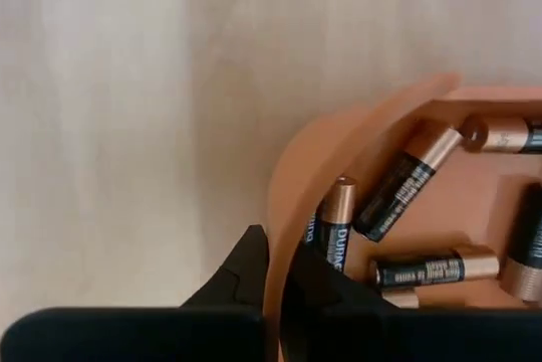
Any idea how wide the black cylindrical battery @ x=426, y=152 is? Roughly is fine.

13 mm

Roughly how long would you say the black cylindrical battery @ x=426, y=152 is? Roughly is fine.

50 mm

So how far away from us is the black cylindrical battery @ x=426, y=152 in this picture? Roughly is fine.

115 mm

